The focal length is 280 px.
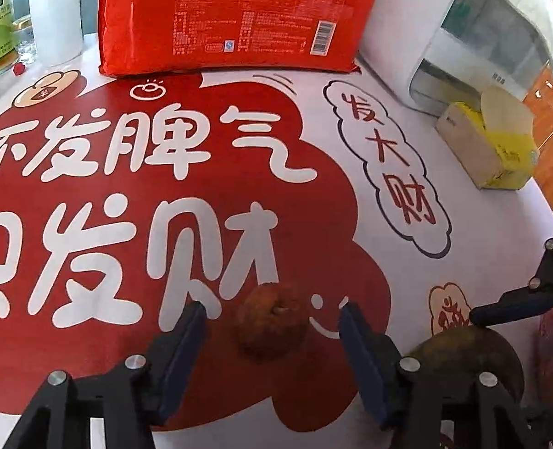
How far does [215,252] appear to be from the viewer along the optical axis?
14.2 cm

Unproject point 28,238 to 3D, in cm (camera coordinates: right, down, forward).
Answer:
(-14.3, 0.6, 11.6)

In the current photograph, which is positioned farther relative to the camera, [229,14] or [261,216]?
[229,14]

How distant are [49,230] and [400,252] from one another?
0.218 meters

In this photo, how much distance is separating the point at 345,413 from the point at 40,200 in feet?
0.693

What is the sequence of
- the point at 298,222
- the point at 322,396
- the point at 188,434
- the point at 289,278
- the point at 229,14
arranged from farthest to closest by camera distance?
the point at 229,14 > the point at 298,222 > the point at 289,278 > the point at 322,396 > the point at 188,434

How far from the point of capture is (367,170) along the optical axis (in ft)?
0.690

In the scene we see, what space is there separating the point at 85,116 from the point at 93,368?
7.31 inches

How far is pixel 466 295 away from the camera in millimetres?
169

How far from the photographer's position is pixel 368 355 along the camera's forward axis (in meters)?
0.081

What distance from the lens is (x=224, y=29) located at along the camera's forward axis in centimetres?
20.3

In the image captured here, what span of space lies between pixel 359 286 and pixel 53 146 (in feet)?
0.754

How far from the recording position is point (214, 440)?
0.304 ft

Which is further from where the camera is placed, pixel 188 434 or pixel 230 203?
pixel 230 203

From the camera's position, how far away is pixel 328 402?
113 mm

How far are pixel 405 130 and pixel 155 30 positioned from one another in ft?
0.853

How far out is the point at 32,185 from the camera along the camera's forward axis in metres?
0.133

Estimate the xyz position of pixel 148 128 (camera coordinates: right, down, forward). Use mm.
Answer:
(-91, -70, 181)

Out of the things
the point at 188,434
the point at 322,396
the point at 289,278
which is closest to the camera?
the point at 188,434

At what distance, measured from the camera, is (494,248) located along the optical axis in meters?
0.209

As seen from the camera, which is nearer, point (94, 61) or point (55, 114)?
point (55, 114)

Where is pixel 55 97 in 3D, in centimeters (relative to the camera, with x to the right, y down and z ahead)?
(-20.3, -12.2, 18.2)

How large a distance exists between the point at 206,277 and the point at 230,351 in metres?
0.038
